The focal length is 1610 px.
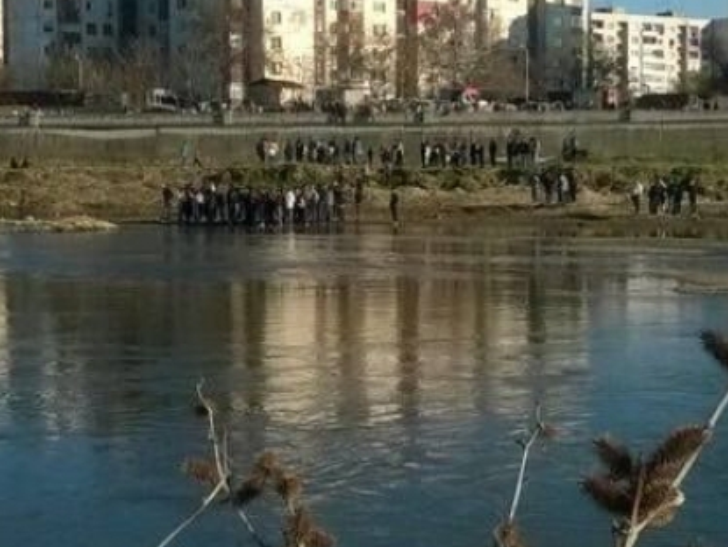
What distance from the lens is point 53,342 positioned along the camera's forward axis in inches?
806

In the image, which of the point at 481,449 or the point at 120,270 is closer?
the point at 481,449

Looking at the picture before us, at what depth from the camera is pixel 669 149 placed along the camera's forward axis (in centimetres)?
6468

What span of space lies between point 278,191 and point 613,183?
1215cm

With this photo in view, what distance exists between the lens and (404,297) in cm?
2631

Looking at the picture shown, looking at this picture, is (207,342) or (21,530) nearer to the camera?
(21,530)

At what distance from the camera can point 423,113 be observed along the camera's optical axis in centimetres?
6966

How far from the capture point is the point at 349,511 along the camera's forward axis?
436 inches

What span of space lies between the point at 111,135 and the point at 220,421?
54446 millimetres

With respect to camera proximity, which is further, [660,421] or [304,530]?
[660,421]

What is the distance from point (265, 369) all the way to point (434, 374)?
196 centimetres

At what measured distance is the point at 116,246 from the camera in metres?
39.8

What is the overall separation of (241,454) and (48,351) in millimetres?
7383

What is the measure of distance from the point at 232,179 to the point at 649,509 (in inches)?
2064

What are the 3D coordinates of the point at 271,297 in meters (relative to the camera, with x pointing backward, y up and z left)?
(-26.47, -0.39, 1.52)

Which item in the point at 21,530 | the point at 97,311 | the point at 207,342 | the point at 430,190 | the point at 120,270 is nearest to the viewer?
the point at 21,530

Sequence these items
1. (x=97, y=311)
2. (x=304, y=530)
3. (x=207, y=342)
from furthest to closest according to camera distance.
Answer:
(x=97, y=311)
(x=207, y=342)
(x=304, y=530)

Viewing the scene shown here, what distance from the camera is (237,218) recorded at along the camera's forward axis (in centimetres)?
4952

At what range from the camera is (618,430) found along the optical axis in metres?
13.9

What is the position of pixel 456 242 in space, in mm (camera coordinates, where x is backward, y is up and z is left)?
(-40530, 775, -2345)

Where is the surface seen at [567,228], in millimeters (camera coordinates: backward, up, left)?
(-45494, 1269, -5774)

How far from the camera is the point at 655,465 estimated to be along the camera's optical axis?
3.20 metres

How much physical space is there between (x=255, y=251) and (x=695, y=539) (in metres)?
28.0
